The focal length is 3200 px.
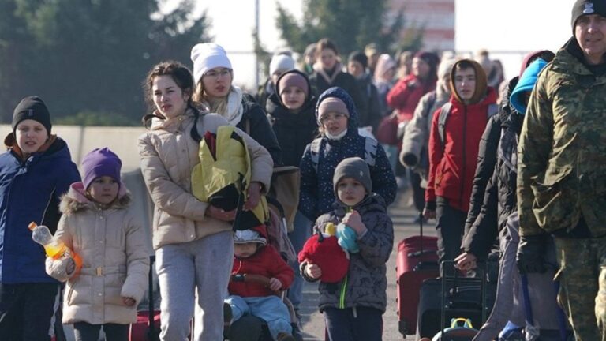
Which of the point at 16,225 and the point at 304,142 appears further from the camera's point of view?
the point at 304,142

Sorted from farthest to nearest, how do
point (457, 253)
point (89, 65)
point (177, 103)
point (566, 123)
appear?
point (89, 65) → point (457, 253) → point (177, 103) → point (566, 123)

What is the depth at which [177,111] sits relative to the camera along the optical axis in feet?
58.5

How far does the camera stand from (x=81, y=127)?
36985 mm

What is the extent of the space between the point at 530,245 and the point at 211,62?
423 centimetres

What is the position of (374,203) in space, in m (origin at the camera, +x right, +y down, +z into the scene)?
(0.42, 0.19, 18.74)

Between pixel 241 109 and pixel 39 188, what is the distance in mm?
1670

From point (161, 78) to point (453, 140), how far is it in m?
5.03

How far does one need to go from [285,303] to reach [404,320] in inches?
50.9

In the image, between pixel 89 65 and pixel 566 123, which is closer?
pixel 566 123

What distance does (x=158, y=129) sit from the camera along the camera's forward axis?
1788 centimetres

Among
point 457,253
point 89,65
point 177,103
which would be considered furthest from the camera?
point 89,65

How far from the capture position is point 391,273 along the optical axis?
29659 mm

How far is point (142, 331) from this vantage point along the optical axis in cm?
1894

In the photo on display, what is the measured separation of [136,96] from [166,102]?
202 feet

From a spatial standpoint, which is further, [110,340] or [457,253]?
[457,253]

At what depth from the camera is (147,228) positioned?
1024 inches

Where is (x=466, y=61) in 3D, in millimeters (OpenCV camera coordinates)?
(1186, -792, 23193)

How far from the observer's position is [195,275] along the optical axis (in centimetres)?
1762

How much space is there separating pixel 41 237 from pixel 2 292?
3.18 ft

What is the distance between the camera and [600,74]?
1511 centimetres

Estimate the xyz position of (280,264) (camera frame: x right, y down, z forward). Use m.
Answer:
(-0.13, 0.56, 19.05)

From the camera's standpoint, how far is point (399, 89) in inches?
1503
